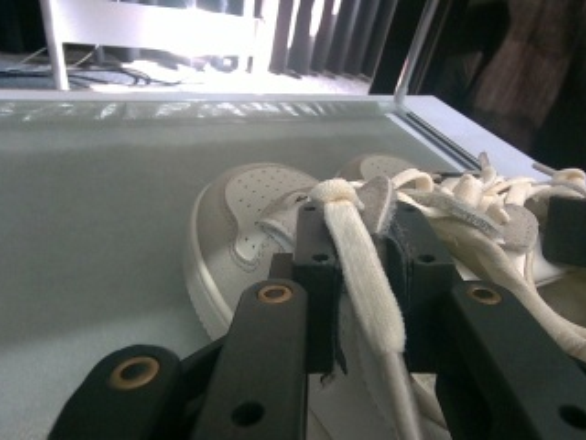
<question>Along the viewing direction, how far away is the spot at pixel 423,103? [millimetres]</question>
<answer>It's 467 millimetres away.</answer>
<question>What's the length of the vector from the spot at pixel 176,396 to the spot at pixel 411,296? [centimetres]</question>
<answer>Around 4.6 centimetres, point to point.</answer>
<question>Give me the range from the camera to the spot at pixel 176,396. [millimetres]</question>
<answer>About 59 millimetres.</answer>
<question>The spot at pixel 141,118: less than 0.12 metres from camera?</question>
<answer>No</answer>
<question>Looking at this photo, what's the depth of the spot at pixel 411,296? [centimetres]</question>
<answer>7.9 centimetres or so.</answer>
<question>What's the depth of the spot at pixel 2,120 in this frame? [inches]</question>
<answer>Estimated at 10.2 inches.</answer>
